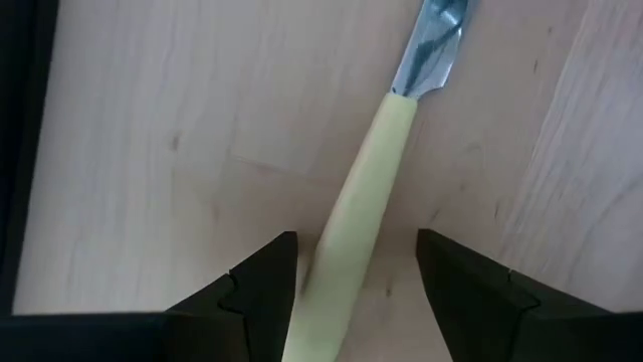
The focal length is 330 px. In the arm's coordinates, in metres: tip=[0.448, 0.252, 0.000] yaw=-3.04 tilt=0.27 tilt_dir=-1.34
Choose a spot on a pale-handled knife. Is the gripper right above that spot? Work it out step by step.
Pale-handled knife: at (354, 210)
Spot straight below the gripper: (354, 241)
Offset right in the image ~ -0.001 m
Offset up in the image ~ 0.010 m
Image right, in the arm's axes = (cos(yaw), sin(yaw)) = (cos(-3.04), sin(-3.04)) = (-0.995, -0.101)
Image up, in the arm's axes = (-sin(yaw), cos(yaw)) = (0.101, -0.995)
Move = offset right * image right + offset up * image up = -0.001 * (-0.995, -0.101) + 0.010 * (0.101, -0.995) = (0.002, -0.010) m
Target = tip + move = (0.448, 0.252) + (0.002, -0.010) = (0.450, 0.242) m
Length of the move = sqrt(0.002**2 + (-0.010)**2) = 0.010 m
Lined up (within 0.02 m)? 0.010 < 0.02, so yes
